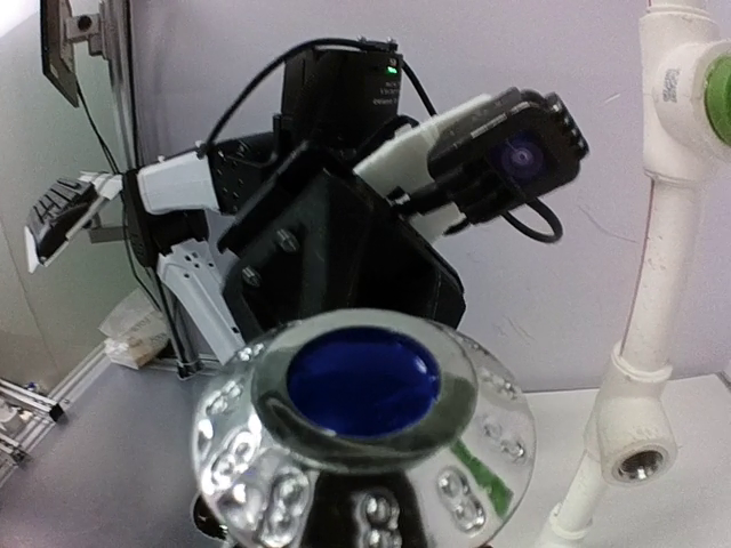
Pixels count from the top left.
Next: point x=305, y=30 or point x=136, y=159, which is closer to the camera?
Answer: Point x=305, y=30.
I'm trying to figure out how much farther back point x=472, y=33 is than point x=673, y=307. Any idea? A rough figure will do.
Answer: 28 centimeters.
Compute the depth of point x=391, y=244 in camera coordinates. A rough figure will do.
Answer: 14 centimeters.
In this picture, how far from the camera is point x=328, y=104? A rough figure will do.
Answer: 20 centimeters.
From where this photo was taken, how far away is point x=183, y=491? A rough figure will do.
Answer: 44 centimeters.
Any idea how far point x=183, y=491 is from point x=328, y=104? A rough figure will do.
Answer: 50 centimeters.
